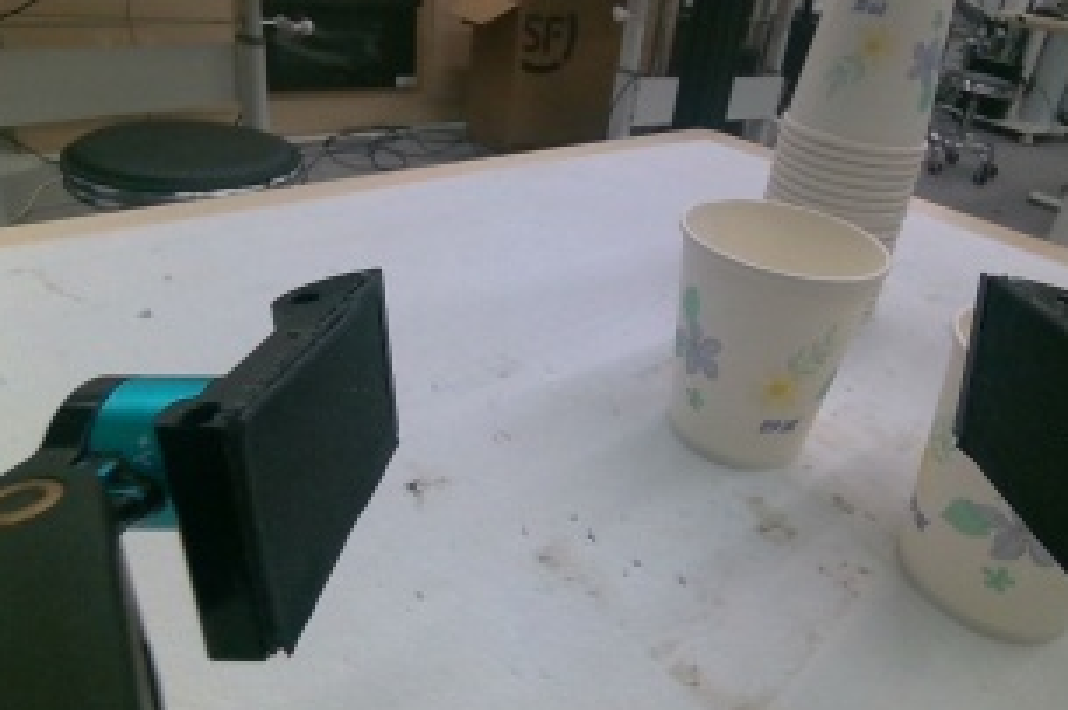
1. check: width of the cup @ (796,288) < 1.6 inches?
no
2. The cup @ (796,288) length, in inches?
3.9
3. depth of the cup @ (796,288)
Give it in inches.
9.2
